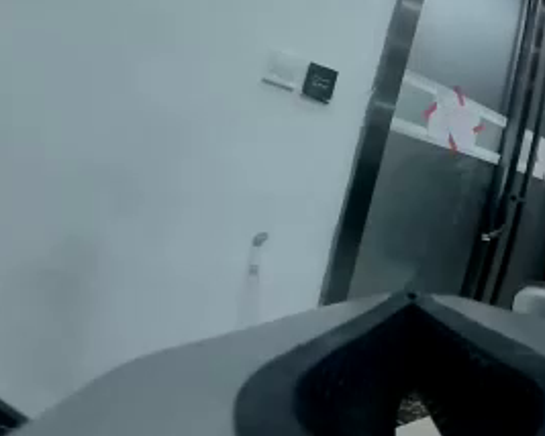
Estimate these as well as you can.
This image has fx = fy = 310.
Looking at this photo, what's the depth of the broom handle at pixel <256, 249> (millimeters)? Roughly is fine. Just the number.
883
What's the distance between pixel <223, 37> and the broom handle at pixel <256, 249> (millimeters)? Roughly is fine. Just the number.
546
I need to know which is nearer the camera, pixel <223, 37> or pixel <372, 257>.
pixel <223, 37>
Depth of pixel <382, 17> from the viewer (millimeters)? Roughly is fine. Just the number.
736
